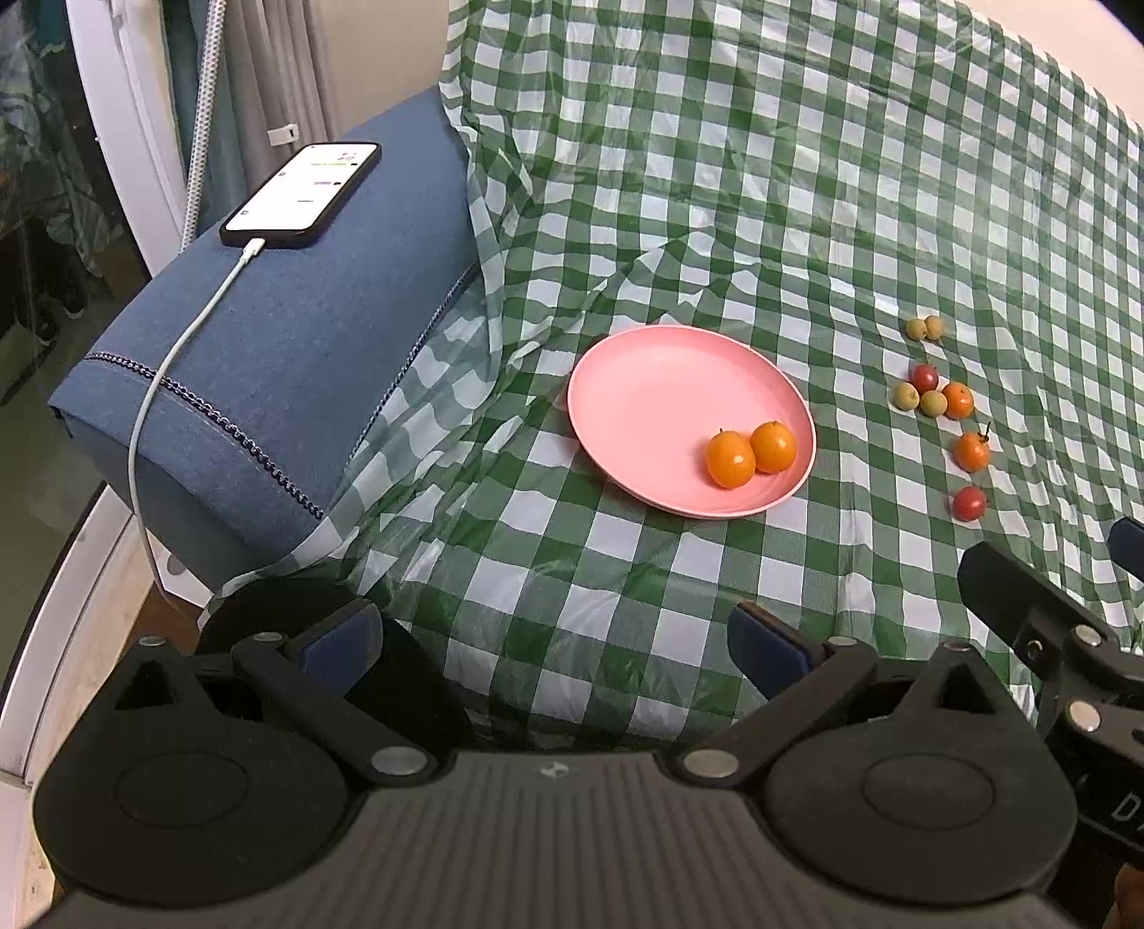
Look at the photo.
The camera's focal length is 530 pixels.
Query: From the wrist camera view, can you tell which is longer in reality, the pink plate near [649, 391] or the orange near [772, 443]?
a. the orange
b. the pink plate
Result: b.
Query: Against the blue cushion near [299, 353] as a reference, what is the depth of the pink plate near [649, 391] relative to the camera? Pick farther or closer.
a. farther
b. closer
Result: a.
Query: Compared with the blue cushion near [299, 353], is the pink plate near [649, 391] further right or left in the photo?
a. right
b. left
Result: a.
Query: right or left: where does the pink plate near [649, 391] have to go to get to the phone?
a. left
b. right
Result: a.
